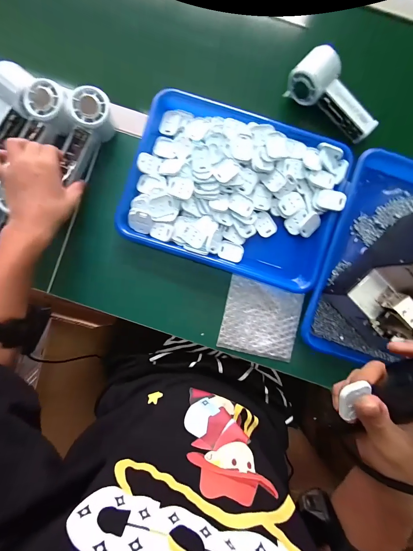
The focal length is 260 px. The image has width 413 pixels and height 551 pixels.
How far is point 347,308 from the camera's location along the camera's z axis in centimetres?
41.6

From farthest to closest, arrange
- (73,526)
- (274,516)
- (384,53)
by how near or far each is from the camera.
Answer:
(384,53), (274,516), (73,526)

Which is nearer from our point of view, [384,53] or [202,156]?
[202,156]

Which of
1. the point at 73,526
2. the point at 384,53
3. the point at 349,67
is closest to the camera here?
the point at 73,526

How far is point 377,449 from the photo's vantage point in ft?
0.751

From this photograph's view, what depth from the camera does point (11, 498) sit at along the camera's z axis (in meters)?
0.197

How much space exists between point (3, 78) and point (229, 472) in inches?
24.47

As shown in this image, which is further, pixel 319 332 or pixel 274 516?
pixel 319 332

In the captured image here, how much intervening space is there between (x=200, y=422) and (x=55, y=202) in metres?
0.359

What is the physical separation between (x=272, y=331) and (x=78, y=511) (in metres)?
0.322

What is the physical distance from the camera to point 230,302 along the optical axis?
426 millimetres

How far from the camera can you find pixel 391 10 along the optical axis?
2.382 feet

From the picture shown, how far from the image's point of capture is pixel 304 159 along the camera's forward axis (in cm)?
40.4

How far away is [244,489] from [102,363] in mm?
337

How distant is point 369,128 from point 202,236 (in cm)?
31.8

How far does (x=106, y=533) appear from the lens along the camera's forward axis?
19.8cm

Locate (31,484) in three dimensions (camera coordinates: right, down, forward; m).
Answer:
(-0.144, 0.172, 0.212)

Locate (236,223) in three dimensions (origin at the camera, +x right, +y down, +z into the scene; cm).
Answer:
(4.8, -8.4, 41.7)

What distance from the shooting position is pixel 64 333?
463mm

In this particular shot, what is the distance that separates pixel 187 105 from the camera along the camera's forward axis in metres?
0.419

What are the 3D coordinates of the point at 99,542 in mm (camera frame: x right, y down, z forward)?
(-79, 197, 190)

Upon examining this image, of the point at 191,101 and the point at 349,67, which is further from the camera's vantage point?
the point at 349,67

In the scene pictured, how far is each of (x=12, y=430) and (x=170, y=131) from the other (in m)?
0.438
